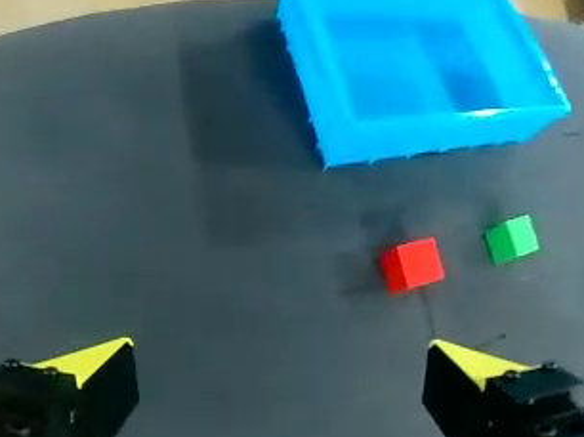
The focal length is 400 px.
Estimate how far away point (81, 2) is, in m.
1.193
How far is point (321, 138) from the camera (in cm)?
29.1
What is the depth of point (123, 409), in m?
0.089
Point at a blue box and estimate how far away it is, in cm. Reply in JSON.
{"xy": [417, 56], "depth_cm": 35.1}
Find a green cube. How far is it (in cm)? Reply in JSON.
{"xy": [510, 239], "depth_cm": 27.3}
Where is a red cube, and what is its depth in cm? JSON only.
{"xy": [411, 266], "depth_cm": 25.2}
